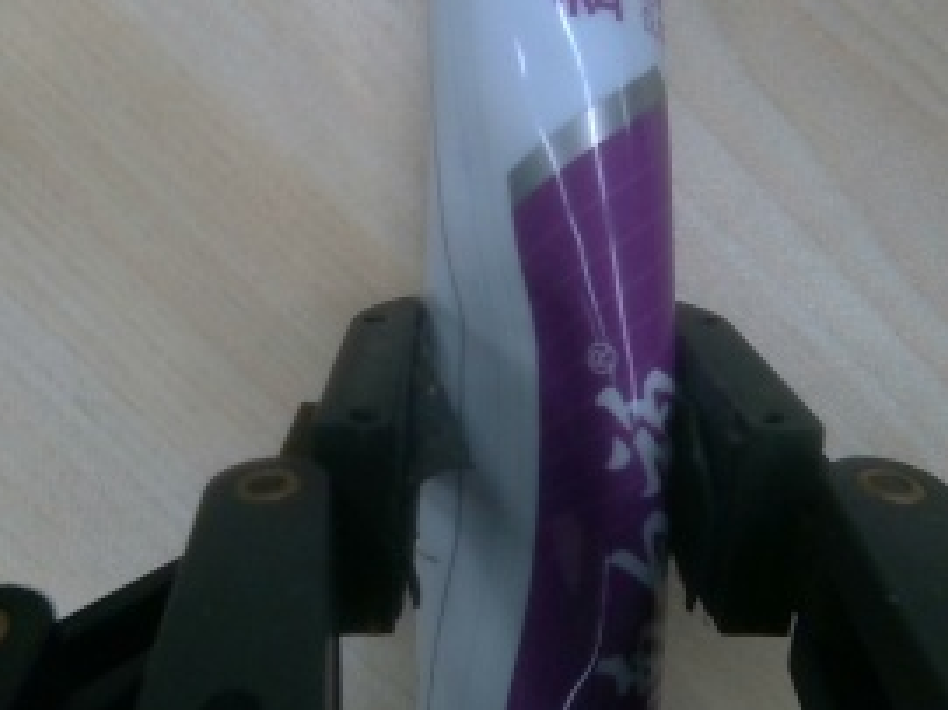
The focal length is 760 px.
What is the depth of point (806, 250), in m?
0.112
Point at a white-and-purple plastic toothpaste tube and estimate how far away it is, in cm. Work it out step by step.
Position in the image: (540, 550)
Edge pixels: (430, 305), (671, 310)
Size in pixels = sqrt((671 - 430)^2 + (310 - 305)^2) = 241 px
Real size: about 2.7 cm
Depth = focal length * real size / size in pixels = 760 * 2.7 / 241 = 8.5 cm
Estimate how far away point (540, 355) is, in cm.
7.9
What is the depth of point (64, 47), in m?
0.117
